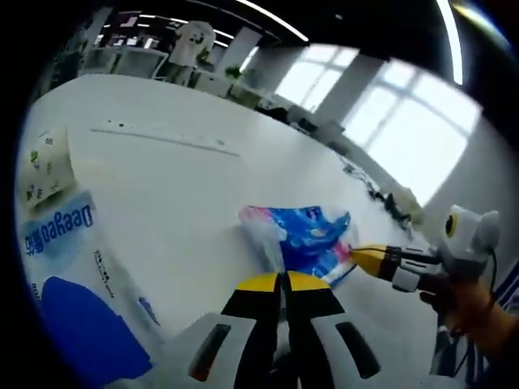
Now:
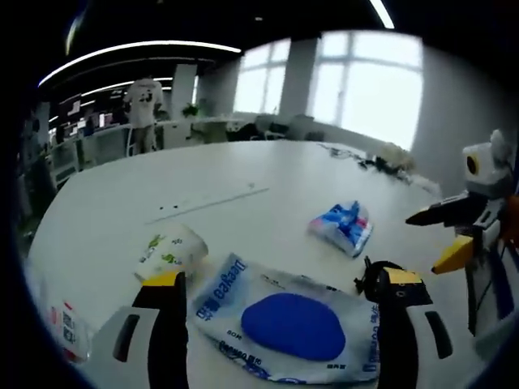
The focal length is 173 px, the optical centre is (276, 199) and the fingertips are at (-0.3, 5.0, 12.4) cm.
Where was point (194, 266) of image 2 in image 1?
[51, 183]
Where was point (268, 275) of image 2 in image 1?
[102, 258]
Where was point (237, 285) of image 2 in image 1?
[69, 241]
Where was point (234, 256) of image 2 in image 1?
[88, 199]
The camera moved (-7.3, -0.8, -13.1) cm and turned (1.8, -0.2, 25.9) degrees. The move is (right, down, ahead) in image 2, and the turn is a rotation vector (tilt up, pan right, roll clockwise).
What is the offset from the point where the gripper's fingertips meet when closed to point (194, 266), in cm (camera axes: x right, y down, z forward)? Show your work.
In image 1: (51, 183)
Lens distortion: too large to triangulate
Depth by eye ≈ 16.9 cm
Right of the camera ≈ -9.3 cm
Down from the camera ≈ 7.5 cm
From the fingertips = (right, down, depth) - fingertips = (-9.3, 7.5, 16.9) - (-0.3, 5.0, 12.4) = (-9.0, 2.5, 4.5) cm
Between the fingers? no
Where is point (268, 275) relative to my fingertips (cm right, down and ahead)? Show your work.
In image 1: (102, 258)
Lens distortion: too large to triangulate
Depth by eye ≈ 19.5 cm
Right of the camera ≈ -1.0 cm
Down from the camera ≈ 9.3 cm
From the fingertips = (right, down, depth) - fingertips = (-1.0, 9.3, 19.5) - (-0.3, 5.0, 12.4) = (-0.7, 4.3, 7.1) cm
Between the fingers? no
